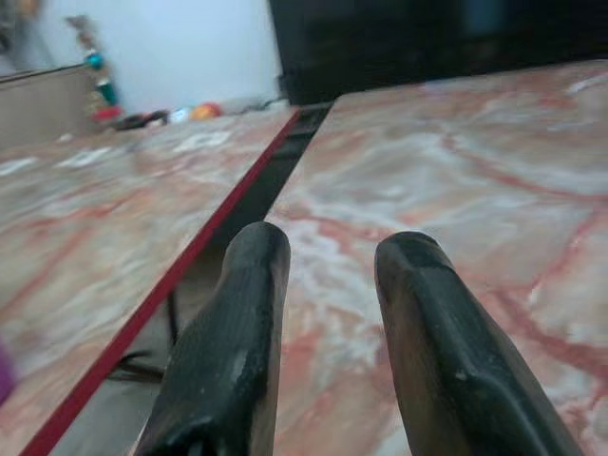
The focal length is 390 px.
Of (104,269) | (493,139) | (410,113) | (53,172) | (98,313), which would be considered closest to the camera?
(98,313)

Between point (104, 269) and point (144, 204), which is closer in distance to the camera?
point (104, 269)

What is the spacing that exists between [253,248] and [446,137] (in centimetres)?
47.4

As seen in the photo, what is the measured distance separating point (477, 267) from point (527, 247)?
0.044 metres

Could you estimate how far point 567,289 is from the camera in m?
0.237

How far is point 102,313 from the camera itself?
321 mm

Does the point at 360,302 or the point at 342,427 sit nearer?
the point at 342,427

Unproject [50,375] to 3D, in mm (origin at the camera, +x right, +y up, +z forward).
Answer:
(-178, -102, 269)

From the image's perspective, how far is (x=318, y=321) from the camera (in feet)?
0.830

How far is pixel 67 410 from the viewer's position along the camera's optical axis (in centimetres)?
25.0

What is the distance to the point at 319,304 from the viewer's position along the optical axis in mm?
267

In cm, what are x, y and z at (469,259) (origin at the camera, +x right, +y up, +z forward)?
(12.1, -2.2, 27.7)

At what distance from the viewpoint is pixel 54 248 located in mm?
451

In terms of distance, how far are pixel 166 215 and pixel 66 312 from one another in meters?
0.171

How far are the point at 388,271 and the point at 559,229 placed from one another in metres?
0.260

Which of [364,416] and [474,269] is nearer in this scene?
[364,416]

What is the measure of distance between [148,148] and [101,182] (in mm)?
175

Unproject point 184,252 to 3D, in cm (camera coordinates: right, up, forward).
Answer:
(-12.1, -2.3, 38.9)

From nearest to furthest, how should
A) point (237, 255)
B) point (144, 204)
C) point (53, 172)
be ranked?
point (237, 255)
point (144, 204)
point (53, 172)

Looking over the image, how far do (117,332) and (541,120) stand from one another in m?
0.547

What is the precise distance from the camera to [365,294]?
0.880ft

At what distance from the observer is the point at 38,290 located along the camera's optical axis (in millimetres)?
373

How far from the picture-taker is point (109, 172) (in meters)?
0.691
